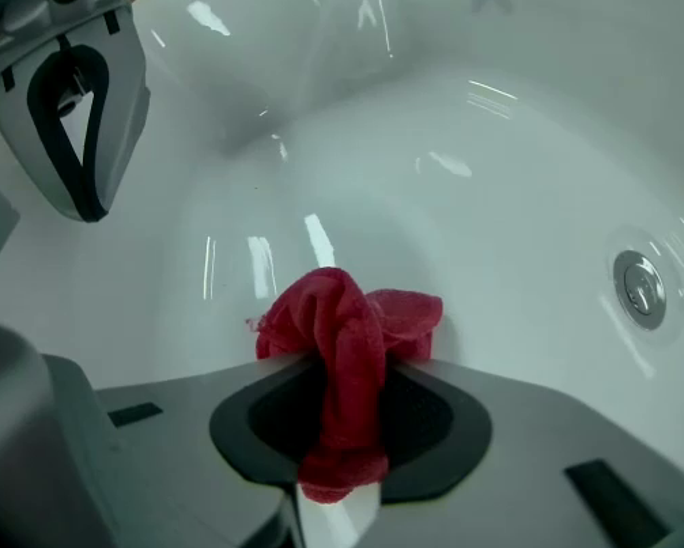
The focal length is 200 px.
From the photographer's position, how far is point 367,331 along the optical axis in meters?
0.087

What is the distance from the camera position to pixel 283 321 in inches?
4.23

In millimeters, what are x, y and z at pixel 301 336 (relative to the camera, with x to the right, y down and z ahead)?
(-21, 33, 106)

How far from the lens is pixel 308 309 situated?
0.101 m

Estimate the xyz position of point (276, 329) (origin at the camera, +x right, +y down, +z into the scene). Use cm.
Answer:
(-3.5, 3.0, 10.8)

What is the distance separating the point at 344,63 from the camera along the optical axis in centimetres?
27.4

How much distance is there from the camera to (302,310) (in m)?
0.102

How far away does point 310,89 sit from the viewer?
0.291 metres

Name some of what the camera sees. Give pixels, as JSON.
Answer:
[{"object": "red cloth", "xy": [346, 316]}]

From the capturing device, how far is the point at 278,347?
0.360 feet

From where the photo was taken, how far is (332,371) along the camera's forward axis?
9.9 cm
